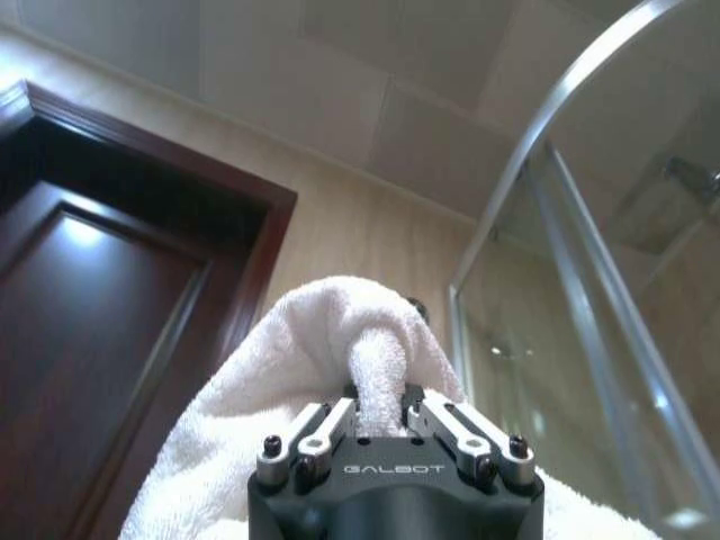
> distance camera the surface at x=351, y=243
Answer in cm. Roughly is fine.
approx. 118 centimetres
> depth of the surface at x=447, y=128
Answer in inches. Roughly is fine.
approx. 51 inches
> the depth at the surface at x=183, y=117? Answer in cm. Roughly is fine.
approx. 129 centimetres
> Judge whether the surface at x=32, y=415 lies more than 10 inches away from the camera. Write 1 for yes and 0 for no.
1
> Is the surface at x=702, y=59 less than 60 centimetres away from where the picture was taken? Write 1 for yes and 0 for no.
0
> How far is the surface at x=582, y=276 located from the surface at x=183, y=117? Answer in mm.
approx. 1277 millimetres
